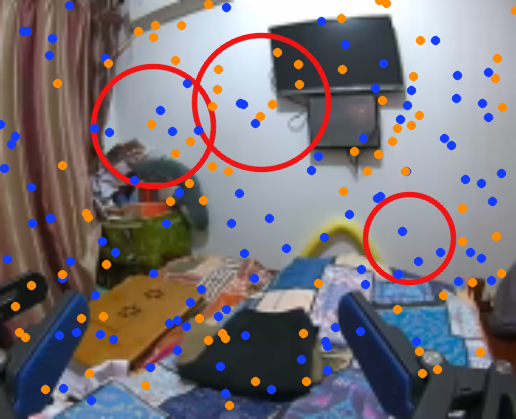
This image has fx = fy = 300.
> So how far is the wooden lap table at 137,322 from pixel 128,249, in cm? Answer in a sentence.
The direct distance between the wooden lap table at 137,322 and pixel 128,249 works out to 101 cm.
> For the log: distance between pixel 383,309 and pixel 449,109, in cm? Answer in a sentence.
distance from pixel 383,309 to pixel 449,109 is roughly 124 cm
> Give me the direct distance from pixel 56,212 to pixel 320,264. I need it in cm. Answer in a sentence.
The straight-line distance between pixel 56,212 and pixel 320,264 is 153 cm.
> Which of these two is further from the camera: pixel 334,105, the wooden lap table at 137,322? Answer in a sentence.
Between pixel 334,105 and the wooden lap table at 137,322, the one lying at greater depth is pixel 334,105.
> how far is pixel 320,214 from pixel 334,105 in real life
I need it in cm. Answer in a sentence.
The vector from pixel 334,105 to pixel 320,214 has a length of 63 cm.
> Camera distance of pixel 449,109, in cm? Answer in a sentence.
The camera is separated from pixel 449,109 by 134 cm.
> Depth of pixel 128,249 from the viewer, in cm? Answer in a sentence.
Seen from the camera, pixel 128,249 lies at a depth of 172 cm.
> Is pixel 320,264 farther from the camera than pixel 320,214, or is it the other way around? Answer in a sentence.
Between pixel 320,264 and pixel 320,214, the more distant from the lens is pixel 320,214.
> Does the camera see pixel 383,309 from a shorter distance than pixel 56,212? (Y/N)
Y
